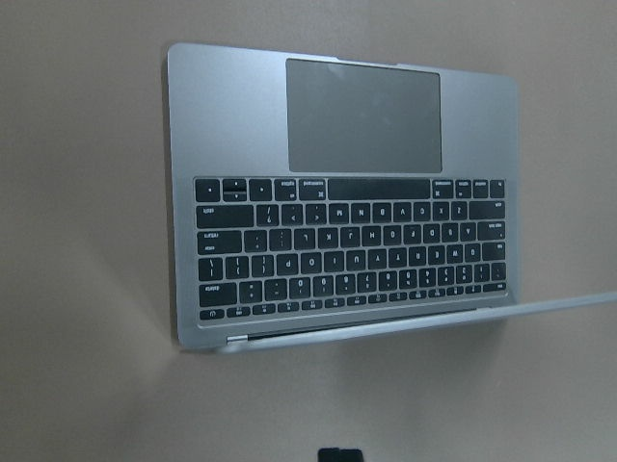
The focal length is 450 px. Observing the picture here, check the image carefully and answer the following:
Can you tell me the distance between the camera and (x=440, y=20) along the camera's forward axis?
39.0cm

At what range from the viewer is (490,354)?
16.48 inches

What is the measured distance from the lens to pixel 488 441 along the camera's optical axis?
0.421m

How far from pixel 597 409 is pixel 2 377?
54.1 cm

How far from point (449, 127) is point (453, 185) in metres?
0.050

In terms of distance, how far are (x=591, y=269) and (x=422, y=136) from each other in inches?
9.58

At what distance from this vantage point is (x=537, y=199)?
433 millimetres

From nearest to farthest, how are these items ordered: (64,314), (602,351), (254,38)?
1. (64,314)
2. (254,38)
3. (602,351)

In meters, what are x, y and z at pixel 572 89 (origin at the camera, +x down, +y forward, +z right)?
(-0.143, 0.445, 0.262)

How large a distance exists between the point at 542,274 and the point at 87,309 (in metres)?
0.401

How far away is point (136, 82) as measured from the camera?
0.308 m

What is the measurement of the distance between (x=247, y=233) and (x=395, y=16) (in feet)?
0.727

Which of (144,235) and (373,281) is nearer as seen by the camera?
(144,235)

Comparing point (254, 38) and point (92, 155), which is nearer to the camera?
point (92, 155)

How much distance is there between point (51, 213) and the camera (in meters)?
0.293

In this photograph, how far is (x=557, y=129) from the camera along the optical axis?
0.439 m

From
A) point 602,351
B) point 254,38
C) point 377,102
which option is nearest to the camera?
point 254,38

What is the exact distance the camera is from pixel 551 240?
1.445ft

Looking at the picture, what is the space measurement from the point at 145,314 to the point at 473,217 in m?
0.282

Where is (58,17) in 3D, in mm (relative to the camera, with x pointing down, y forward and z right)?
(-141, 291, -164)

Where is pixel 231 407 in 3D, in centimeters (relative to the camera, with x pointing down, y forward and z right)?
(13.1, 33.8, -5.8)

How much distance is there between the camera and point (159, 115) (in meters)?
0.314

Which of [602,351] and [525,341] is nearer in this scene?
[525,341]
